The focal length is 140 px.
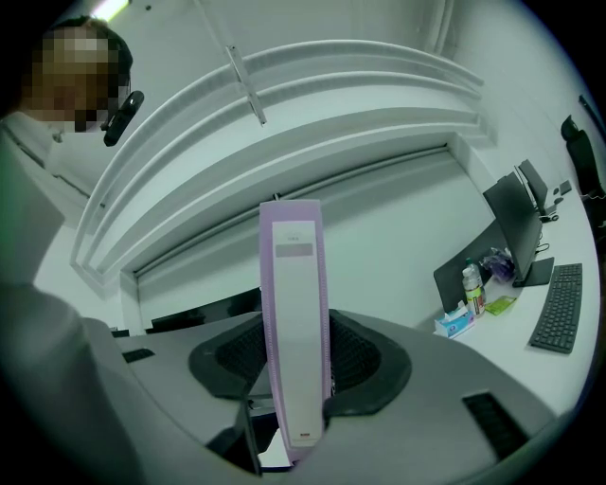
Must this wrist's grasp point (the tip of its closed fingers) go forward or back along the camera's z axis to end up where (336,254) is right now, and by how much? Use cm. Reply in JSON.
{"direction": "forward", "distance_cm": 71.3}

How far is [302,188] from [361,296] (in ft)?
2.54

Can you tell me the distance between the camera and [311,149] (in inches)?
31.43

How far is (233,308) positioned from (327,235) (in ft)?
2.09

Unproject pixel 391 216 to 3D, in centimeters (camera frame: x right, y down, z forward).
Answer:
(58.3, -15.3, 82.8)

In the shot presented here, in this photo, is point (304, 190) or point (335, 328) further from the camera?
point (304, 190)

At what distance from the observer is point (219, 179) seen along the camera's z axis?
2.806ft

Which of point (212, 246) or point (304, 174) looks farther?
point (212, 246)

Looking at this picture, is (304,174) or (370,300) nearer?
(370,300)

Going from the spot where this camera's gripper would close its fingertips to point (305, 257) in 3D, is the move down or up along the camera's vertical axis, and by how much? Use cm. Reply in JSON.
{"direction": "up", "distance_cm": 4.3}

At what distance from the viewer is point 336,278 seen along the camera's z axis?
78.3cm

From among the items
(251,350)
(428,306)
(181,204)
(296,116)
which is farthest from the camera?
(181,204)

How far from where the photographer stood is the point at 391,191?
87.1cm

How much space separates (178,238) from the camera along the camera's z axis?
92.6 centimetres

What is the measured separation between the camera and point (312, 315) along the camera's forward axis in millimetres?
79

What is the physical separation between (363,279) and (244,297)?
2.086 feet

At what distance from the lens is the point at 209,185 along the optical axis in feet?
2.81

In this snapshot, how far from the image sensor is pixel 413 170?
0.89 metres

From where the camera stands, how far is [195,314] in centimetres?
40.3

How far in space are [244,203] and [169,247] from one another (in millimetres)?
819

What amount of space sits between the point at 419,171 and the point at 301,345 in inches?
54.33

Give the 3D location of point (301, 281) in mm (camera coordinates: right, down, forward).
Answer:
(0, 25, 83)

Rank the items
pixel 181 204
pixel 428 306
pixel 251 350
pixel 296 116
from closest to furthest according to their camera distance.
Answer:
pixel 251 350 < pixel 428 306 < pixel 296 116 < pixel 181 204

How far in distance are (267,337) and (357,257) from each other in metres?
0.80

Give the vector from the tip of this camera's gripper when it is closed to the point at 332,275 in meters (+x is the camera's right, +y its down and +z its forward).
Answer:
(0.187, 0.147, 0.686)

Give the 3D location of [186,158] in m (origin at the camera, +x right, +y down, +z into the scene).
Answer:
(-0.720, -0.510, 0.679)

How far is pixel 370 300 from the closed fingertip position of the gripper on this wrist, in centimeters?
78.8
